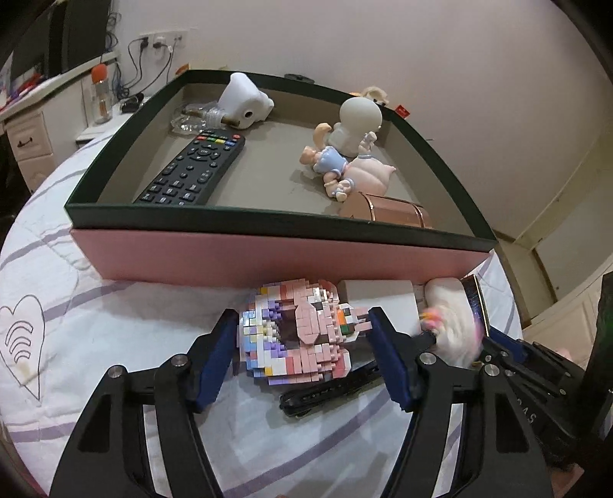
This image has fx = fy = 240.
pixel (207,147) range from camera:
6.6 inches
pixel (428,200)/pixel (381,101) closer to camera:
Pixel (428,200)
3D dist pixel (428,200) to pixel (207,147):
8.6 inches
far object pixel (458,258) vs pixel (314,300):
Pixel (458,258)
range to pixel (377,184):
6.6 inches
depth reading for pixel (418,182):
9.2 inches
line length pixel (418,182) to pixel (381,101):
29.3 inches
